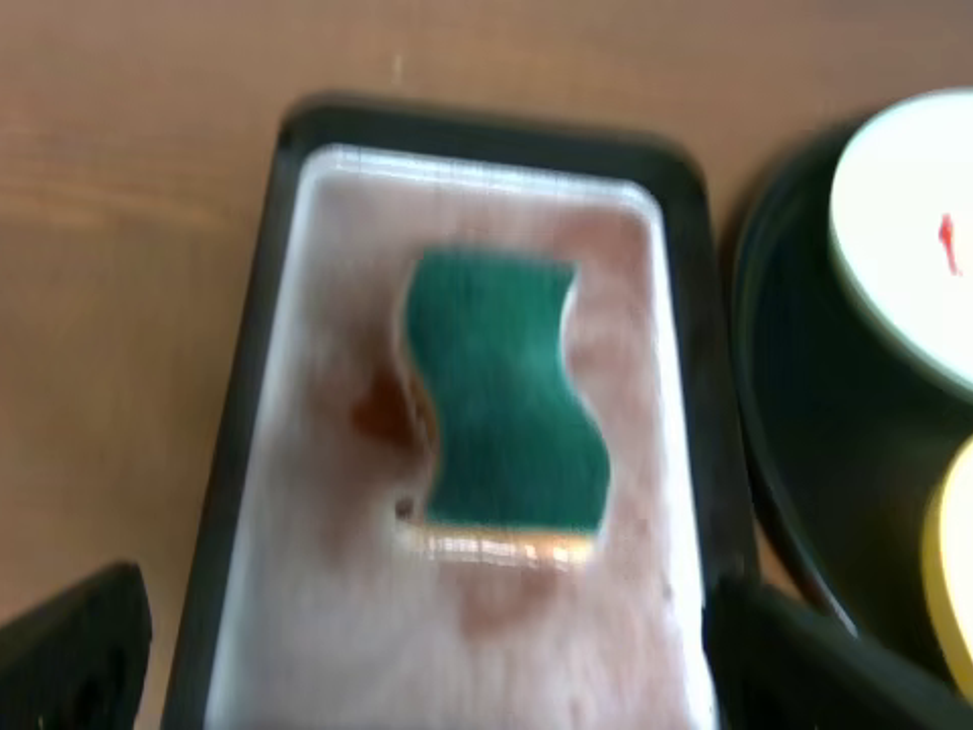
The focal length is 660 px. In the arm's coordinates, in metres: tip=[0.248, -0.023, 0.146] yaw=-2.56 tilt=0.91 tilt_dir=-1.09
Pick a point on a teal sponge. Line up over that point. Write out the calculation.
Teal sponge: pixel (501, 390)
Going straight down, the gripper lands at: (367, 645)
Error right in the image ≈ 0.045 m
Error up in the image ≈ 0.089 m
Image right, in the arm's axes = (cos(yaw), sin(yaw)) = (cos(-2.56), sin(-2.56)) = (-0.836, -0.549)
Image up, in the arm's axes = (-sin(yaw), cos(yaw)) = (0.549, -0.836)
Move = error right × image right + error up × image up = 0.045 × (-0.836, -0.549) + 0.089 × (0.549, -0.836) = (0.011, -0.099) m
Goal = tip + move = (0.248, -0.023) + (0.011, -0.099) = (0.259, -0.122) m
Length of the move = √(0.011² + (-0.099)²) = 0.100 m
Already lined up (within 0.02 m)? 0.100 ≥ 0.02, so no
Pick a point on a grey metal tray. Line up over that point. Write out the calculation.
Grey metal tray: pixel (475, 193)
Going straight down, the gripper lands at: (367, 645)
Error right in the image ≈ 0.042 m
Error up in the image ≈ 0.200 m
Image right, in the arm's axes = (cos(yaw), sin(yaw)) = (cos(-2.56), sin(-2.56)) = (-0.836, -0.549)
Image up, in the arm's axes = (-sin(yaw), cos(yaw)) = (0.549, -0.836)
Move = error right × image right + error up × image up = 0.042 × (-0.836, -0.549) + 0.200 × (0.549, -0.836) = (0.075, -0.190) m
Goal = tip + move = (0.248, -0.023) + (0.075, -0.190) = (0.323, -0.213) m
Length of the move = √(0.075² + (-0.190)²) = 0.204 m
Already lined up (within 0.02 m)? 0.204 ≥ 0.02, so no
